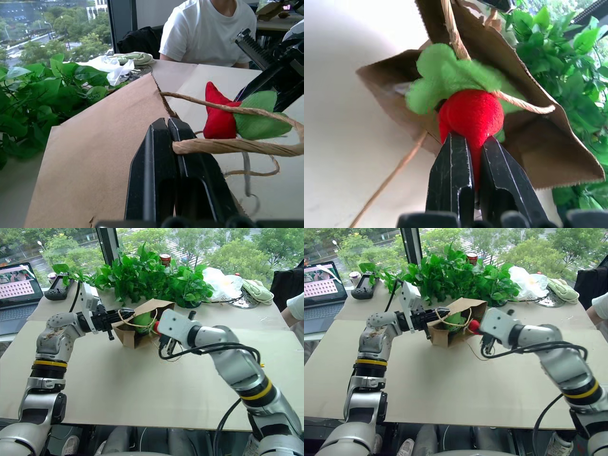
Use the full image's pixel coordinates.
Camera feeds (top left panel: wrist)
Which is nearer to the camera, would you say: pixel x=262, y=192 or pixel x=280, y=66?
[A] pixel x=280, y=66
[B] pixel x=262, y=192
[A] pixel x=280, y=66
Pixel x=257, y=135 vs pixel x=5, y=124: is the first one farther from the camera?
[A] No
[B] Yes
[A] No
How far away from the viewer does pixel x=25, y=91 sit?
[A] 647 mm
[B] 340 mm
[B] 340 mm
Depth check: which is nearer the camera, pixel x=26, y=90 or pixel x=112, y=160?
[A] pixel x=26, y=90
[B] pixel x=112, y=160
[B] pixel x=112, y=160
